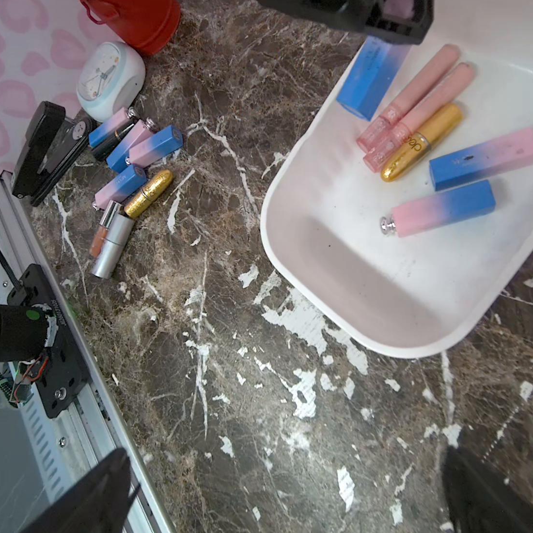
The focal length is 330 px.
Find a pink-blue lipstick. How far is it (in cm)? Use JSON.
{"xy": [368, 77], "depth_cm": 21.1}
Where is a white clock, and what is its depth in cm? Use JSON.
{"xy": [108, 81], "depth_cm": 43.1}
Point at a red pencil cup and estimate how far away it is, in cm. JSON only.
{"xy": [126, 4], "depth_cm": 40.2}
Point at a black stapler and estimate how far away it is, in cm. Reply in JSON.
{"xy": [45, 150], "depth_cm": 47.1}
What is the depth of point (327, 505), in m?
0.255
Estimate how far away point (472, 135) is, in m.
0.262
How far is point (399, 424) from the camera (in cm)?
24.6
